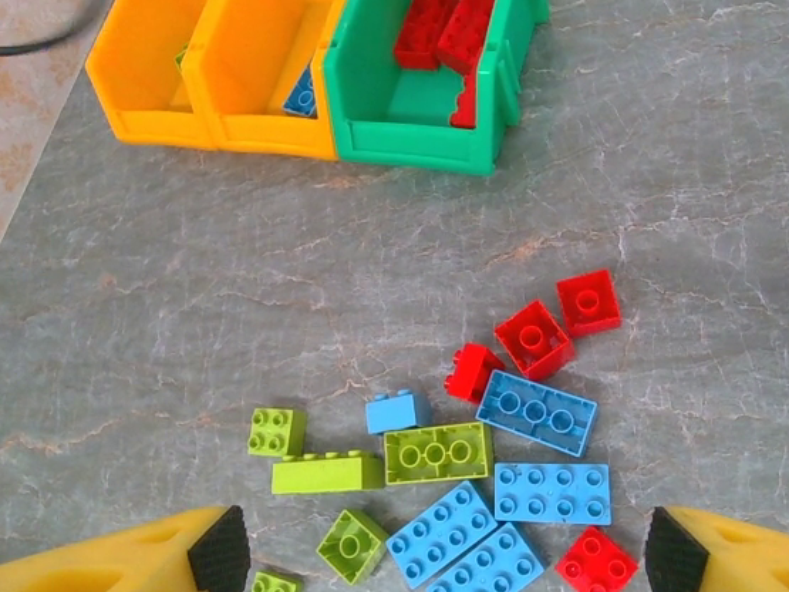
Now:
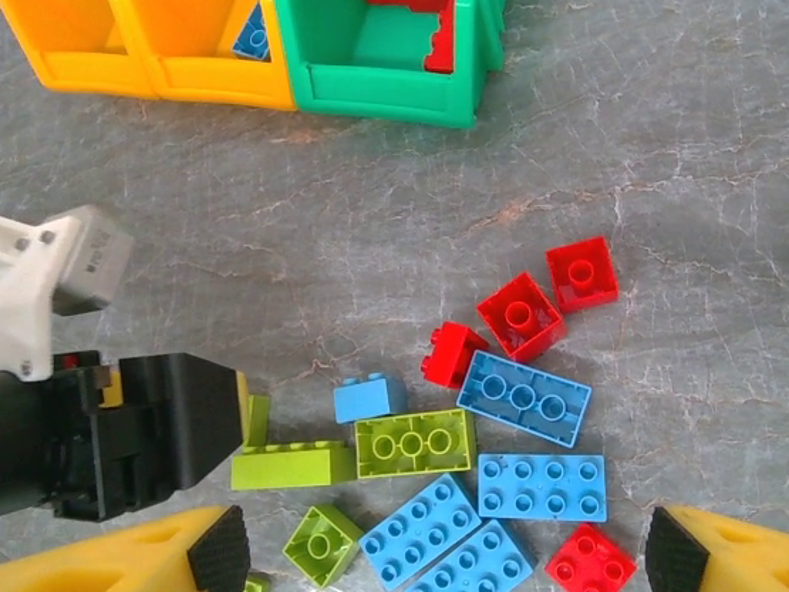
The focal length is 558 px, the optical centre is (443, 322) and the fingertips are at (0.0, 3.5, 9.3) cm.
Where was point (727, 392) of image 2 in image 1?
[721, 409]
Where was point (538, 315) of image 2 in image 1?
[549, 338]
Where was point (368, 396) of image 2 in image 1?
[397, 409]
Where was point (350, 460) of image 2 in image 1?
[379, 469]
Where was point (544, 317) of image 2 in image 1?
[554, 340]
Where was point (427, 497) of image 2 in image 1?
[448, 502]
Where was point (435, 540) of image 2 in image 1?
[455, 540]
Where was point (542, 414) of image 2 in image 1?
[552, 427]
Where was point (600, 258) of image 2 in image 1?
[605, 288]
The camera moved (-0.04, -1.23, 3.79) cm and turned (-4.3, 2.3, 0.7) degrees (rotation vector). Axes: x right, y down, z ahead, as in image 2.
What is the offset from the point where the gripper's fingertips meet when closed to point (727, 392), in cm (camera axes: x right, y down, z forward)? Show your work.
Same point in image 1: (721, 409)
Lens distortion: small
With the camera's turn undone = (721, 409) rotated by (4.3, -2.3, -0.7) degrees = (692, 362)
Shift in x = 692 - 727 = -35 px
Pixels from centre = 692 - 443 = 249 px
Depth = (focal length × move right - pixels from centre × move ahead) / shift = (558 × (-0.04) - 249 × 3.79) / (-35) = (-22.32 - 943.71) / (-35) = -966.03 / (-35) = 27.6 cm
Right of the camera ≈ 14.2 cm
Down from the camera ≈ 3.5 cm
Offset = (right, down, depth) - fingertips = (14.2, 3.5, 27.6) - (0.0, 3.5, 9.3) = (14.2, 0.0, 18.3) cm
Would the fingertips close on that exact spot? no
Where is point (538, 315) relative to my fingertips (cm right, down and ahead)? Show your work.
Same point in image 1: (549, 338)
Lens distortion: small
With the camera's turn undone = (549, 338) rotated by (4.3, -2.3, -0.7) degrees = (526, 295)
Shift in y = 295 - 315 = -20 px
Pixels from centre = 295 - 322 = -27 px
Depth = (focal length × move down - pixels from centre × move ahead) / shift = (558 × (-1.23) - (-27) × 3.79) / (-20) = (-686.34 - (-102.33)) / (-20) = -584.01 / (-20) = 29.2 cm
Right of the camera = (x - centre x) × depth / focal length = (538 - 443) × 29.2 / 558 = 5.0 cm
Down from the camera = (y - centre y) × depth / focal length = (315 - 322) × 29.2 / 558 = -0.4 cm
Offset = (right, down, depth) - fingertips = (5.0, -0.4, 29.2) - (0.0, 3.5, 9.3) = (5.0, -3.9, 19.9) cm
Would the fingertips close on that exact spot? no
